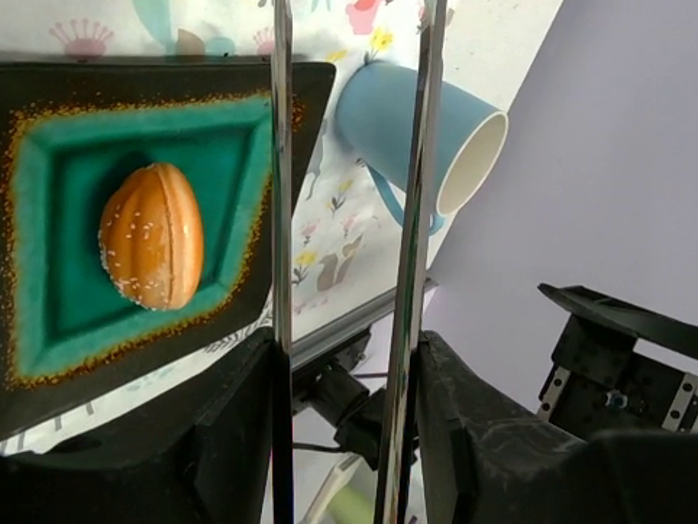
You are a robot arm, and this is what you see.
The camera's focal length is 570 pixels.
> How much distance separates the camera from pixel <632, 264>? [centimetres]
73.3
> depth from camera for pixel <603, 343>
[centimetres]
40.6
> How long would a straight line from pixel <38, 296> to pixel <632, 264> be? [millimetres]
691
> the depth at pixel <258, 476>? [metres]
0.114
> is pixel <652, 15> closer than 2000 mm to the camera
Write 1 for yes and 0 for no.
1
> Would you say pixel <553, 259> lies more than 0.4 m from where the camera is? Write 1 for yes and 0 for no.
1
